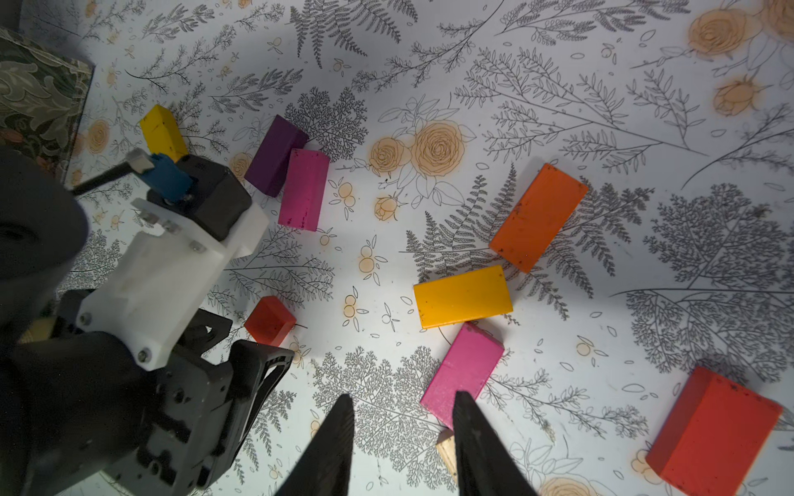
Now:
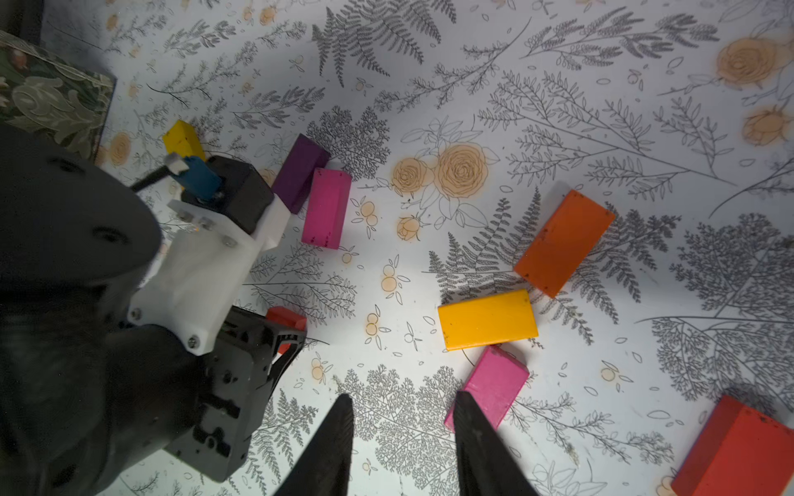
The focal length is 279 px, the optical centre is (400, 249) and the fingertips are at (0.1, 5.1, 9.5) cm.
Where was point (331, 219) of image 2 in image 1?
[308, 201]
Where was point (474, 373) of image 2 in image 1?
[450, 351]
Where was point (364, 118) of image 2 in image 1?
[342, 99]
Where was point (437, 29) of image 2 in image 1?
[414, 7]
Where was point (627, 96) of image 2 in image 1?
[601, 70]
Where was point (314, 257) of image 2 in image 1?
[292, 240]
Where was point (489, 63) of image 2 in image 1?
[465, 41]
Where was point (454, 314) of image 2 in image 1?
[430, 292]
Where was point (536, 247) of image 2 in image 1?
[511, 222]
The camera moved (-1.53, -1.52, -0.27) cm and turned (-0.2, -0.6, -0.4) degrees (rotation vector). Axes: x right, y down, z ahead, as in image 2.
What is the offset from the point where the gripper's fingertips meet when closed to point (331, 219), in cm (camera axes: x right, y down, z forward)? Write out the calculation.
Match in image 1: (308, 201)
Lens distortion: small
Corrected for the turn = (308, 201) rotated by (0.2, 0.6, 0.4) degrees = (312, 200)
Parallax in x = 312 − 331 = -19 px
Pixels from centre = 312 − 400 = -88 px
Depth = (focal length × move right − pixels from centre × move ahead) ÷ parallax = (279 × (-1.53) − (-88) × (-0.27)) ÷ (-19) = (-426.87 − 23.76) ÷ (-19) = -450.63 ÷ (-19) = 23.7 cm
Right of the camera ≈ -5.9 cm
Down from the camera ≈ -2.4 cm
Offset = (right, down, depth) − fingertips = (-5.9, -2.4, 23.7) − (0.1, 5.1, 9.5) = (-6.0, -7.5, 14.2) cm
Between the fingers? no
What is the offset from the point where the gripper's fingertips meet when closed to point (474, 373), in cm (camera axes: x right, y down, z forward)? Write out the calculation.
Match in image 1: (450, 351)
Lens distortion: small, but non-square pixels can throw off triangulation
Depth by eye ≈ 18.6 cm
Right of the camera ≈ 5.0 cm
Down from the camera ≈ 7.7 cm
Offset = (right, down, depth) − fingertips = (5.0, 7.7, 18.6) − (0.1, 5.1, 9.5) = (4.9, 2.6, 9.1) cm
Between the fingers? no
